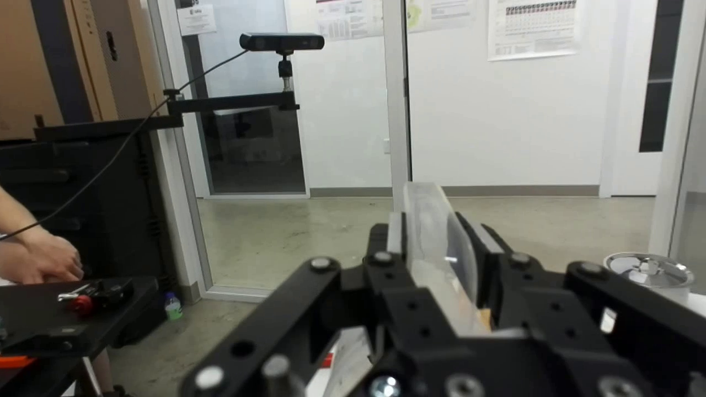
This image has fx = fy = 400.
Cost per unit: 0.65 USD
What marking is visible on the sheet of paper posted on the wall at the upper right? The sheet bears a dark printed block resembling a grid or table.
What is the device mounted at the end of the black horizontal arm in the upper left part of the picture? A camera
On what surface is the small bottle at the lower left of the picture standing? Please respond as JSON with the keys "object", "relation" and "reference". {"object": "small bottle", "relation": "on", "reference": "floor"}
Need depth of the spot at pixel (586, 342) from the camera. Its depth is about 0.09 meters.
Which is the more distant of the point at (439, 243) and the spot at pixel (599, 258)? The spot at pixel (599, 258) lies farther out.
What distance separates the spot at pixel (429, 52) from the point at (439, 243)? Around 2.98 meters.
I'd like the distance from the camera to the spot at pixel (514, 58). Approximately 2.77 meters.
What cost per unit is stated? The stated cost per unit is 0.65 USD.
